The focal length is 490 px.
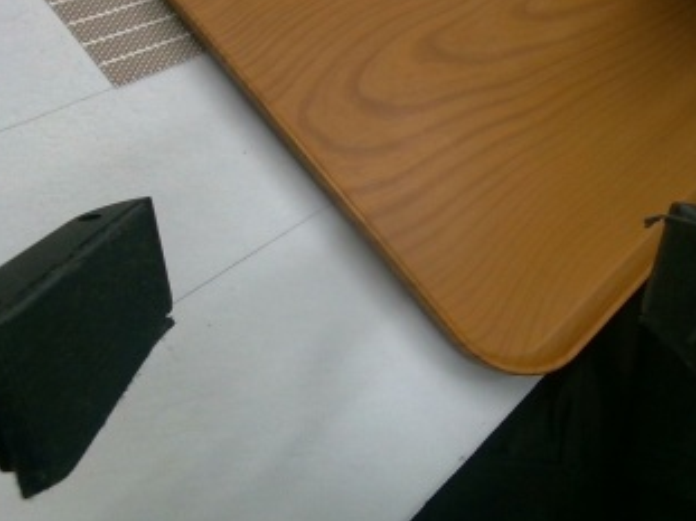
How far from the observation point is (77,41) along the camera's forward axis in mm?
206

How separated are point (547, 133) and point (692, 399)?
13.9 centimetres

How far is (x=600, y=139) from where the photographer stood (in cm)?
23.9

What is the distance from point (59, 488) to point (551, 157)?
0.754 feet

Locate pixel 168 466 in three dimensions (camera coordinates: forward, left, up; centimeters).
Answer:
(14.9, 5.4, -6.2)

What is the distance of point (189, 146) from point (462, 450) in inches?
6.14

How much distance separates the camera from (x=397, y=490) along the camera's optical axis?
0.158 meters

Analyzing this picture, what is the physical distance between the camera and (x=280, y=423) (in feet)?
0.525

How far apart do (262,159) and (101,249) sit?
13.5 centimetres

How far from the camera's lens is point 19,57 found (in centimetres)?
19.7

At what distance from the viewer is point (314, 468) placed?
15.6 centimetres

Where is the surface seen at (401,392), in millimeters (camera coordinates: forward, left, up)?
(172, -19, -47)

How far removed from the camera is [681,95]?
10.46 inches

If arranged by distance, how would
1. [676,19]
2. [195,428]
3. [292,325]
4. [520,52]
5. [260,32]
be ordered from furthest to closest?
[676,19] → [520,52] → [260,32] → [292,325] → [195,428]

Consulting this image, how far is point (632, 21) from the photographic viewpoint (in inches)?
11.15

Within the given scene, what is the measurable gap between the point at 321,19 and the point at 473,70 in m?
0.079

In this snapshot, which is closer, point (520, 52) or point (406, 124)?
point (406, 124)

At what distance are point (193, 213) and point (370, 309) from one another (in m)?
0.076

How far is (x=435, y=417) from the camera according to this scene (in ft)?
0.562

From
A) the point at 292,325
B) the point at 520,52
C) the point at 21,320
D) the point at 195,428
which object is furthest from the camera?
the point at 520,52

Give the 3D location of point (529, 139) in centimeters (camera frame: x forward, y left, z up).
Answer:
(22.8, -8.7, 5.8)

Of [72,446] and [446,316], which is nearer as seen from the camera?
[72,446]

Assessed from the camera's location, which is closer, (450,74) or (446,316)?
(446,316)
